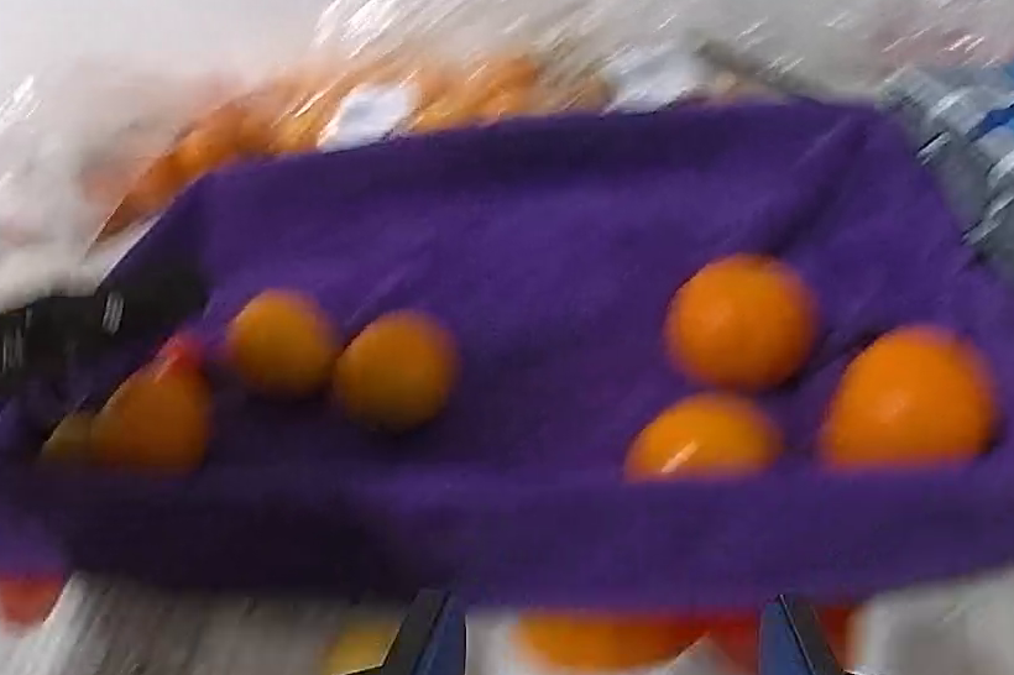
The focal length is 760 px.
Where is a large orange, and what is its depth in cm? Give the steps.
Position in the image: (745, 315)
Endpoints: (665, 323), (818, 323)
Size in the image = 818 - 665 = 153 px
Real size ~ 4.3 cm
Depth = focal length * real size / size in the image = 760 * 4.3 / 153 = 21.4 cm
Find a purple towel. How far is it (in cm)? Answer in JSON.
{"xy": [552, 236], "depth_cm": 29.5}
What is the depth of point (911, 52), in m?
0.337
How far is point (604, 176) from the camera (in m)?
0.313
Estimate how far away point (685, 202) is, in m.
0.296
